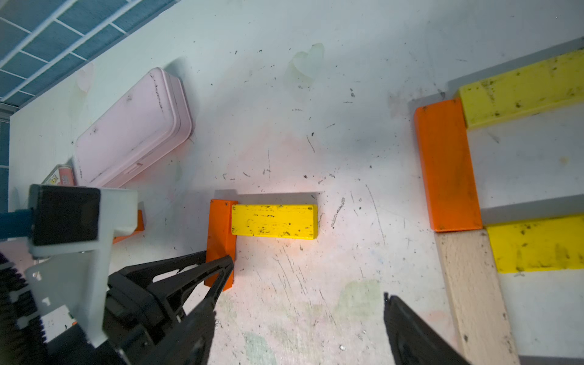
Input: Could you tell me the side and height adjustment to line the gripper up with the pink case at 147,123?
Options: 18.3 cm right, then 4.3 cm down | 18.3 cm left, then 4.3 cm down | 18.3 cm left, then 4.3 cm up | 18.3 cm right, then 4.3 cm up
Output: 18.3 cm left, then 4.3 cm up
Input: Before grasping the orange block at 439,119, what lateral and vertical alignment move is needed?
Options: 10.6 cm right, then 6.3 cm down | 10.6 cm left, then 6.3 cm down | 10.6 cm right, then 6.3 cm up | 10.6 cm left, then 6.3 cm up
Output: 10.6 cm right, then 6.3 cm up
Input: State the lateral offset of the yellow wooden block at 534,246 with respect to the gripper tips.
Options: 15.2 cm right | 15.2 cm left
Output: 15.2 cm right
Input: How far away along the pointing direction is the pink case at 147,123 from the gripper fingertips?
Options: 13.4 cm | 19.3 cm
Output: 19.3 cm
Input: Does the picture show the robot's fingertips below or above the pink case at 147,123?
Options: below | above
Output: below
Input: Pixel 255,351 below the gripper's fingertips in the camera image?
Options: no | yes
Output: yes
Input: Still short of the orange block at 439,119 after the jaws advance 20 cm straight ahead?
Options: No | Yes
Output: No
